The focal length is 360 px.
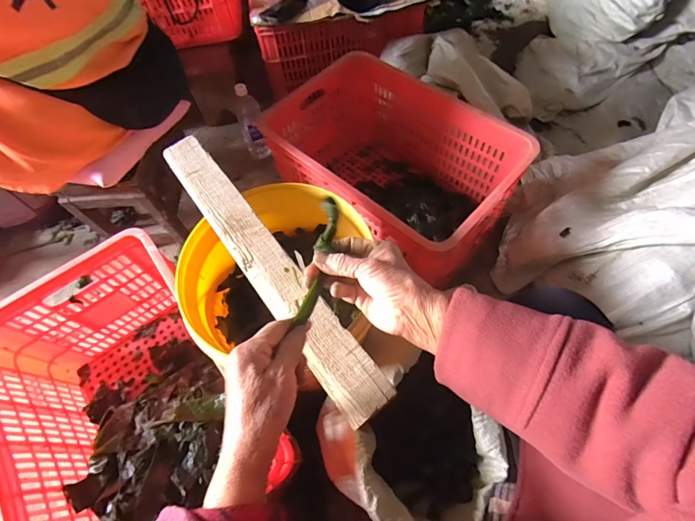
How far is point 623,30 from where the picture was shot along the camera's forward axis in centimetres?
122.7

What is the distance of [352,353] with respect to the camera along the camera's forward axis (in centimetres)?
42.7

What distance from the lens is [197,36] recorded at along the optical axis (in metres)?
1.109

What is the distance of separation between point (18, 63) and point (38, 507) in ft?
2.181

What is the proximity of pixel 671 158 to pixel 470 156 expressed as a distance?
1.422 ft

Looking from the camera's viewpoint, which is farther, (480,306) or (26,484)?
(26,484)

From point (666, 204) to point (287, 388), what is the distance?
0.887 meters

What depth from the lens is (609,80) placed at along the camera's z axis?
121.0 centimetres

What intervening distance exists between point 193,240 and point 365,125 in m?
0.729

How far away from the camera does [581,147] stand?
1.109 m

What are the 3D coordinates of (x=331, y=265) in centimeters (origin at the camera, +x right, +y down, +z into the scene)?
(-1.7, 0.5, 36.5)

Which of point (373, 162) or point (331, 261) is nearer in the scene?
point (331, 261)

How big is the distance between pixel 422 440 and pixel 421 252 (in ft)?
1.111

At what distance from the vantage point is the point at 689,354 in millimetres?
672

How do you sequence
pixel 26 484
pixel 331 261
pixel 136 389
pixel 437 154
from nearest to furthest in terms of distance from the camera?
pixel 331 261 → pixel 26 484 → pixel 136 389 → pixel 437 154

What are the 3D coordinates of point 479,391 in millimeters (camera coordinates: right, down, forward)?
(115, 114, 314)

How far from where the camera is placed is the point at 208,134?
1.282 m

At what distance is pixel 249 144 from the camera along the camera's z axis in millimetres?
1139

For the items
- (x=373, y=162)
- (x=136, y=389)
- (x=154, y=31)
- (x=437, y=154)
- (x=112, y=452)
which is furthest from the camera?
(x=373, y=162)

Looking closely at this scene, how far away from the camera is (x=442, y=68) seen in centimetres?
102.0

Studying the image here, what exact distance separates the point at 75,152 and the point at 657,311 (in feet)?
3.741

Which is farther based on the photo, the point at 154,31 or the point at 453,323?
the point at 154,31

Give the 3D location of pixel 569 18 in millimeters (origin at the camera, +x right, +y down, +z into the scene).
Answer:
(846, -924, 1379)
